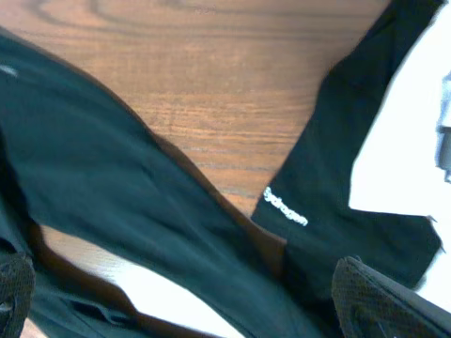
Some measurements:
Input: To get my fingers lined up with the black cloth at <394, 240>, which way and how far do I move sideways? Use cm. No need to be exact.
Output: 19 right
Input: I need the approach-axis distance from the fingertips to the black cloth at <394, 240>. Use cm. No need to be exact. Number only.
Output: 15
